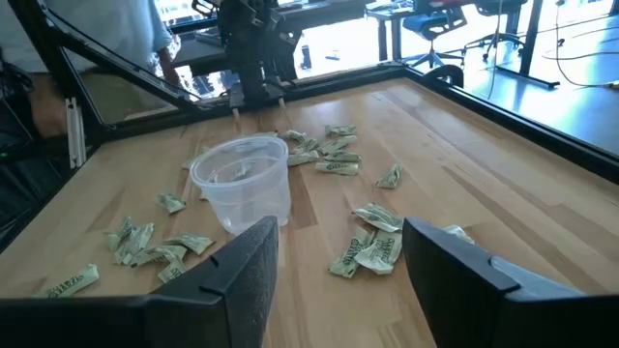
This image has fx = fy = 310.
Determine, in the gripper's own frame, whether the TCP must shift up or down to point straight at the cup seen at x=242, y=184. Down.
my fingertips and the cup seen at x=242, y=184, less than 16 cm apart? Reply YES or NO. NO.
